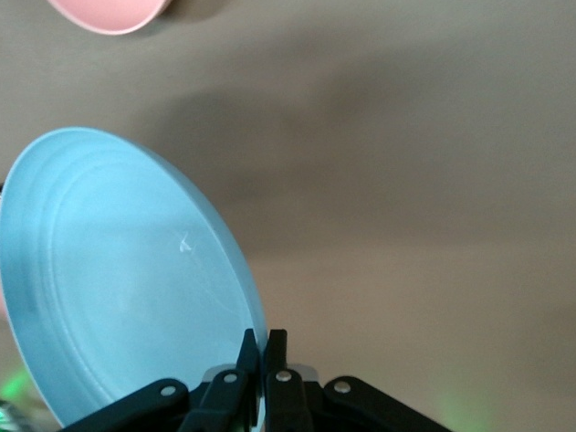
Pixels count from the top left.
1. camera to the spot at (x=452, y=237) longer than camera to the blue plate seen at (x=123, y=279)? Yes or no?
yes
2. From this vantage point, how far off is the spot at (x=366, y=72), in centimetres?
31.9cm
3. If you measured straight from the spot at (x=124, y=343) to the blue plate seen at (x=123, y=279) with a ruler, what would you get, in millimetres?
45mm
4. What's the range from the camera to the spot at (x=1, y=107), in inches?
16.9in
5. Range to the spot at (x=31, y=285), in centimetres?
23.0cm
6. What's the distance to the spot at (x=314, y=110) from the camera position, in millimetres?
347mm
